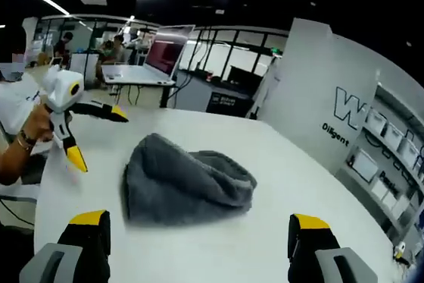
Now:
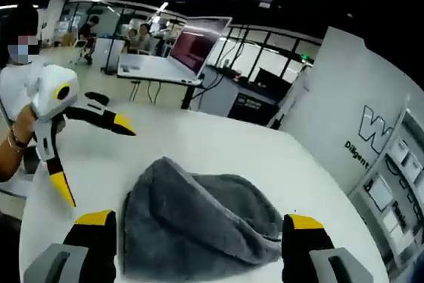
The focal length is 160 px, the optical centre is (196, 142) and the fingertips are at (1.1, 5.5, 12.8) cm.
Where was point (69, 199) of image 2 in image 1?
[82, 166]
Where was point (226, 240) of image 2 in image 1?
[205, 187]
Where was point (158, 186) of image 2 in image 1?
[149, 152]
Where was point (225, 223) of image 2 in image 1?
[203, 174]
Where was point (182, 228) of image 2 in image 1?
[170, 179]
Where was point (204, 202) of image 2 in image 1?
[186, 160]
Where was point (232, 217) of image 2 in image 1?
[207, 168]
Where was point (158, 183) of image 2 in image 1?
[149, 150]
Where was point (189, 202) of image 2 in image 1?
[174, 160]
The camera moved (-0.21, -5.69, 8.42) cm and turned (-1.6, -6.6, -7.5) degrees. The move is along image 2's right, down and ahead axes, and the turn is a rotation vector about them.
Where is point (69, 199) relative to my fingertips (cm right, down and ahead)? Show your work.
Same point in image 1: (82, 166)
Lens distortion: too large to triangulate
Depth ≈ 14.5 cm
Right of the camera ≈ -16.0 cm
Down from the camera ≈ 7.2 cm
Offset = (right, down, depth) - fingertips = (-16.0, 7.2, 14.5) - (1.1, 5.5, 12.8) = (-17.1, 1.7, 1.7) cm
If I closed now, would that point be between the fingertips? no
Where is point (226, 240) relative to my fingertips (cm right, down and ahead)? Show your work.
Same point in image 1: (205, 187)
Lens distortion: too large to triangulate
Depth ≈ 17.1 cm
Right of the camera ≈ 3.7 cm
Down from the camera ≈ 12.2 cm
Offset = (right, down, depth) - fingertips = (3.7, 12.2, 17.1) - (1.1, 5.5, 12.8) = (2.6, 6.7, 4.3) cm
If I closed now, would that point be between the fingertips? no
